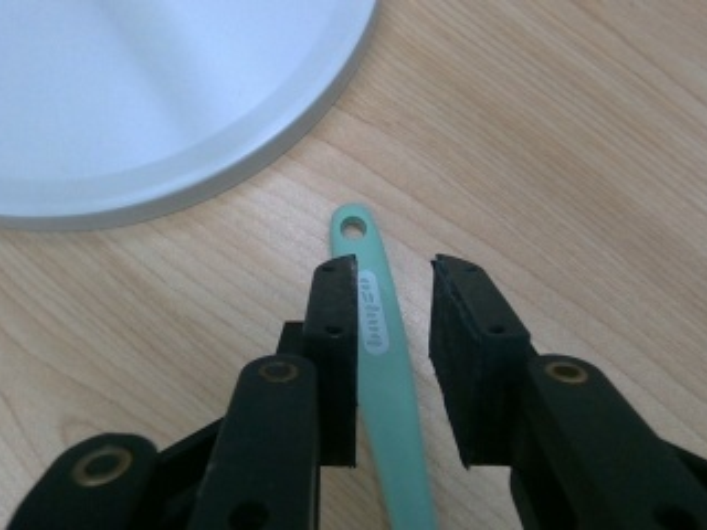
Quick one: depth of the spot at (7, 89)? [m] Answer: 0.152
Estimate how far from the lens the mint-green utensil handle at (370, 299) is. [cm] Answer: 14.1
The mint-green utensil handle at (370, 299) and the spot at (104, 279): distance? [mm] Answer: 82
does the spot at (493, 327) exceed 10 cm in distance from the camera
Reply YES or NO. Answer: NO
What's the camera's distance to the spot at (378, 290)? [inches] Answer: 5.6
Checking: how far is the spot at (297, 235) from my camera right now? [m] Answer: 0.153
